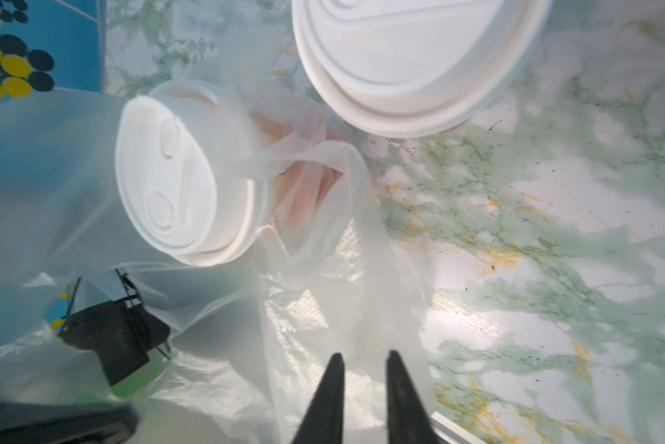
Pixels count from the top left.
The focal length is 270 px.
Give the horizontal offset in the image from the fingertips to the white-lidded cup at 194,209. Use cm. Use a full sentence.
In the left-right direction, the white-lidded cup at 194,209 is displaced from the claw by 8 cm left.

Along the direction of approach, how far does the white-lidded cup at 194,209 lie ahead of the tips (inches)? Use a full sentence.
Projected onto the approach axis, the distance from the fingertips to the white-lidded cup at 194,209 comes to 2 in.

